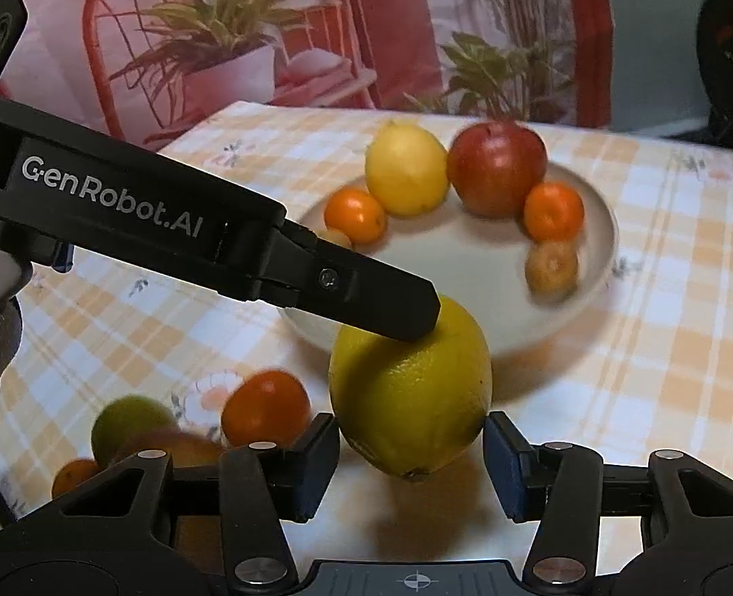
Quick one: depth of the point at (x=334, y=263)?
roughly 12.1 centimetres
Estimate the distance that separates the point at (x=277, y=289) and the point at (x=334, y=263).
roughly 1.6 centimetres
Camera distance of the point at (x=277, y=289)?
roughly 11.4 centimetres
